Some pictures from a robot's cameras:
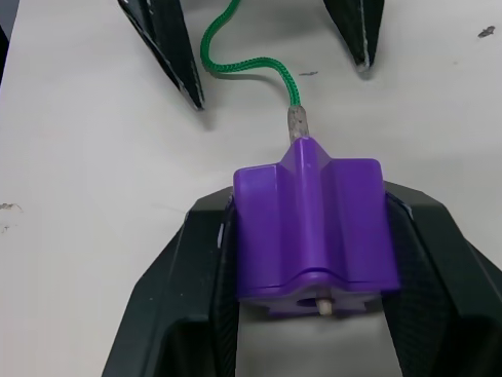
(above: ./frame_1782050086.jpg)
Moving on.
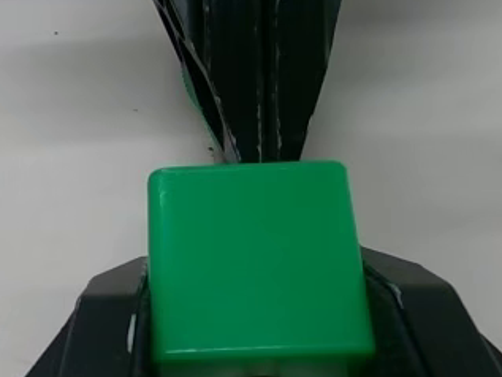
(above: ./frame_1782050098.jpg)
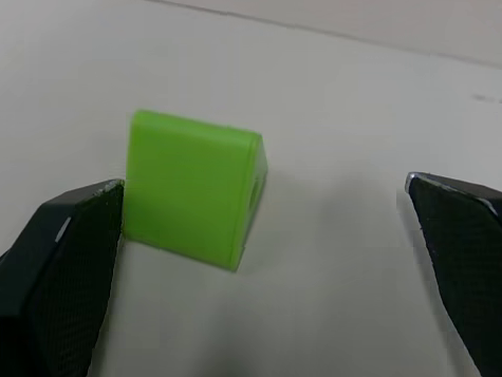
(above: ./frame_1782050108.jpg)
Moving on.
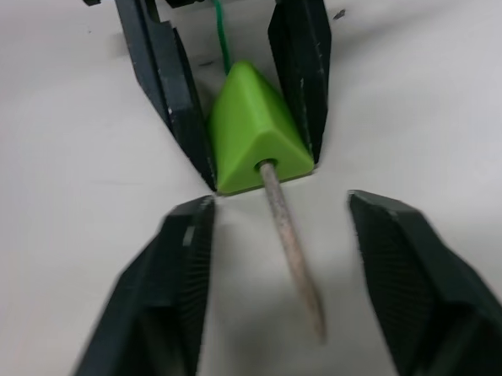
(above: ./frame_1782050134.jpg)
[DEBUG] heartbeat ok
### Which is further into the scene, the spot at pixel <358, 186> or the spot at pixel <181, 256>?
spot at pixel <358, 186>

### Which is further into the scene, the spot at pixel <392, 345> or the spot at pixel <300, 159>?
spot at pixel <300, 159>

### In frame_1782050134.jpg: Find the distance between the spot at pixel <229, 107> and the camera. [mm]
105

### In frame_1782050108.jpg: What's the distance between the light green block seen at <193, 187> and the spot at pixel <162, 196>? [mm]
8

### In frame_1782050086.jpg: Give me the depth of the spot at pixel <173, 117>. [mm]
122

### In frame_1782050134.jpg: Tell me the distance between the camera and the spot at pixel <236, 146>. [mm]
99

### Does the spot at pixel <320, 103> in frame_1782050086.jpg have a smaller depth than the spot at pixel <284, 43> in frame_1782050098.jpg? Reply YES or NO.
NO

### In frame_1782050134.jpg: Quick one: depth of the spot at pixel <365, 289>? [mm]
93

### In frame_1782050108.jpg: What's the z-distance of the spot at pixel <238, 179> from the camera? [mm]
89

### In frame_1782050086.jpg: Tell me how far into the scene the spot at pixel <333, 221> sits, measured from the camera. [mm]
76

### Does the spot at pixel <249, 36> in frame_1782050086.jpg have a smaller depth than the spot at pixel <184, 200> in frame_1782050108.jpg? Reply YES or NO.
NO

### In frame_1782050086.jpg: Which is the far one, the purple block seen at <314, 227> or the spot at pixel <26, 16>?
spot at pixel <26, 16>

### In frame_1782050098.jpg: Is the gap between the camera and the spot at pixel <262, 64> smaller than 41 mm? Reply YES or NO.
NO

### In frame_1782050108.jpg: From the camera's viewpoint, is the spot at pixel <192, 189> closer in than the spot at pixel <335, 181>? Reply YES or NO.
YES

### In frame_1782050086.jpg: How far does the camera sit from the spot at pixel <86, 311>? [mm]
97

